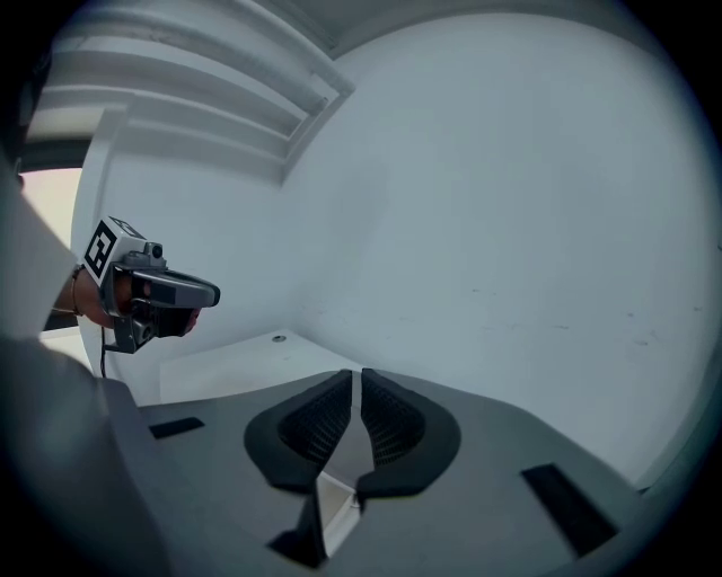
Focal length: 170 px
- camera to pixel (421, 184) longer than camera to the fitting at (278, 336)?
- no
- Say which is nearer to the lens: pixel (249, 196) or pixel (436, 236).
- pixel (436, 236)
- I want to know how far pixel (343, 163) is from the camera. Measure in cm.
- about 64.5 centimetres
